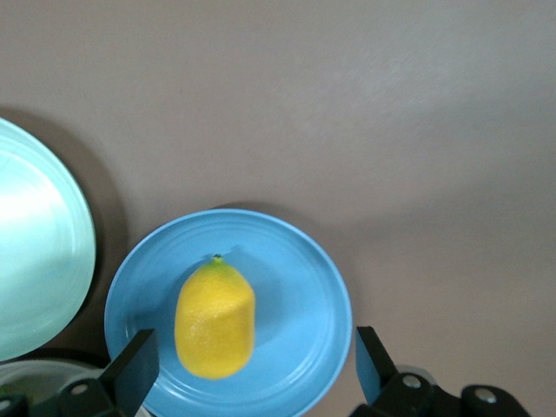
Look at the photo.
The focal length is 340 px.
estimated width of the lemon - 0.05 metres
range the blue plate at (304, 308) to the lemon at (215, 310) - 0.09 metres
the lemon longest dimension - 0.09 metres
